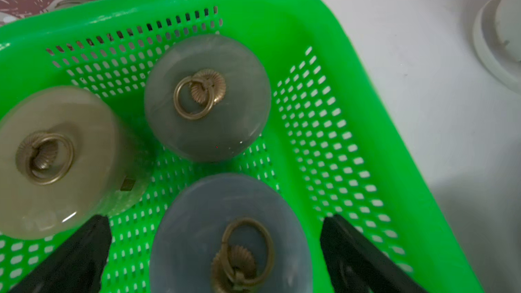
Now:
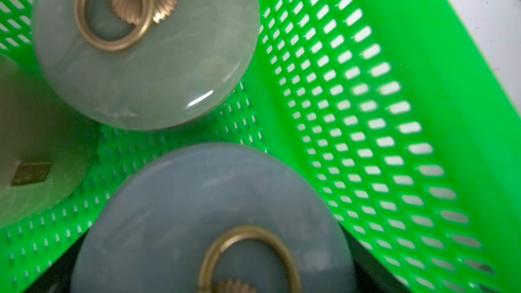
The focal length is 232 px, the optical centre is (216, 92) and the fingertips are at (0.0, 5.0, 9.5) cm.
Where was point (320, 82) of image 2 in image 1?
[314, 138]
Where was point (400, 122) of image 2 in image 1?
[359, 170]
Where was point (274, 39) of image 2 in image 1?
[284, 102]
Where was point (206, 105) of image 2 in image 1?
[237, 148]
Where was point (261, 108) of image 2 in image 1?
[273, 151]
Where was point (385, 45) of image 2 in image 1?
[348, 121]
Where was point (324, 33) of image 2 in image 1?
[315, 106]
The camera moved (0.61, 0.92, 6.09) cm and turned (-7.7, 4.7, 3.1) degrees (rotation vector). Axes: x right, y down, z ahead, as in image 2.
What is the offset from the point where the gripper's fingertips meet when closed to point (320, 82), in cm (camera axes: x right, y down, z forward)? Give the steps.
Same point in image 1: (314, 138)
Lens distortion: small
Corrected for the turn = (314, 138) rotated by (7.7, -4.7, -3.1) degrees = (292, 101)
Disparity in x = 292 - 320 = -28 px
Pixels from centre = 292 - 216 = 76 px
Depth = (focal length · move right - pixels from centre · move ahead) / disparity = (232 · 0.61 - 76 · 6.09) / (-28) = (141.52 - 462.84) / (-28) = -321.32 / (-28) = 11.5 cm
Right of the camera = (x - centre x) · depth / focal length = (320 - 216) · 11.5 / 232 = 5.2 cm
Down from the camera = (y - centre y) · depth / focal length = (82 - 92) · 11.5 / 232 = -0.5 cm
From the fingertips = (right, down, depth) - fingertips = (5.2, -0.5, 11.5) - (0.0, 5.0, 9.5) = (5.2, -5.5, 2.0) cm
Would the fingertips close on that exact spot? no
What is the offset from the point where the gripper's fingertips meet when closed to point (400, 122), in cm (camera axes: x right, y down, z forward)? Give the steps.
Same point in image 1: (359, 170)
Lens distortion: small
Corrected for the turn = (359, 170) rotated by (7.7, -4.7, -3.1) degrees = (333, 127)
Disparity in x = 333 - 400 = -67 px
Pixels from centre = 333 - 216 = 117 px
Depth = (focal length · move right - pixels from centre · move ahead) / disparity = (232 · 0.61 - 117 · 6.09) / (-67) = (141.52 - 712.53) / (-67) = -571.01 / (-67) = 8.5 cm
Right of the camera = (x - centre x) · depth / focal length = (400 - 216) · 8.5 / 232 = 6.7 cm
Down from the camera = (y - centre y) · depth / focal length = (122 - 92) · 8.5 / 232 = 1.1 cm
From the fingertips = (right, down, depth) - fingertips = (6.7, 1.1, 8.5) - (0.0, 5.0, 9.5) = (6.7, -3.9, -1.0) cm
Would the fingertips close on that exact spot? no
